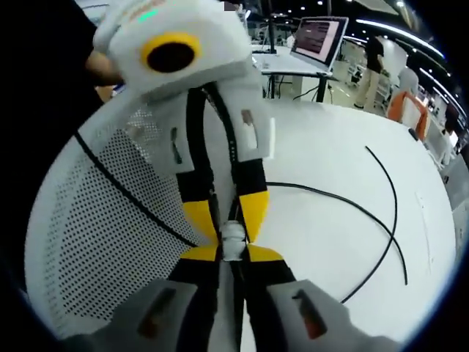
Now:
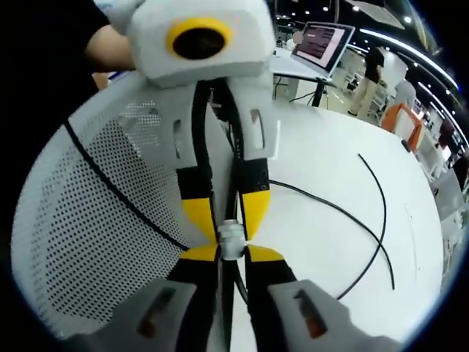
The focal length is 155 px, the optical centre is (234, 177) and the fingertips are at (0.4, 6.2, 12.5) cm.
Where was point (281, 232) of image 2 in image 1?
[287, 230]
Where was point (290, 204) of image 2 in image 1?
[297, 201]
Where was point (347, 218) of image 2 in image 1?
[358, 211]
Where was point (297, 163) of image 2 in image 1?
[303, 160]
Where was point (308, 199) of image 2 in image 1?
[315, 195]
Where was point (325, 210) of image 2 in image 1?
[334, 204]
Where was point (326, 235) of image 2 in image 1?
[336, 230]
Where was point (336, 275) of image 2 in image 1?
[347, 270]
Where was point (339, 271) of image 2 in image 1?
[350, 267]
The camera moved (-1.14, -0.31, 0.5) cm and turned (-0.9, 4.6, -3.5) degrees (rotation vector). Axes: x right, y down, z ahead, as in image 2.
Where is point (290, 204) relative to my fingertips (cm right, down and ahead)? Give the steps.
In image 1: (297, 201)
Lens distortion: small
Corrected for the turn = (297, 201) rotated by (0.9, -4.6, 3.5) degrees = (281, 201)
Parallax in x = 281 - 290 = -9 px, too small to triangulate
Depth by eye ~ 27.1 cm
Right of the camera ~ 10.4 cm
Down from the camera ~ 4.9 cm
Offset = (right, down, depth) - fingertips = (10.4, 4.9, 27.1) - (0.4, 6.2, 12.5) = (10.0, -1.3, 14.6) cm
Would closing now pinch that exact spot? no
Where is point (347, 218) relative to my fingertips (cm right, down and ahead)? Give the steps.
In image 1: (358, 211)
Lens distortion: too large to triangulate
Depth by eye ~ 25.2 cm
Right of the camera ~ 23.6 cm
Down from the camera ~ 8.4 cm
Offset = (right, down, depth) - fingertips = (23.6, 8.4, 25.2) - (0.4, 6.2, 12.5) = (23.2, 2.2, 12.7) cm
Would closing now pinch that exact spot? no
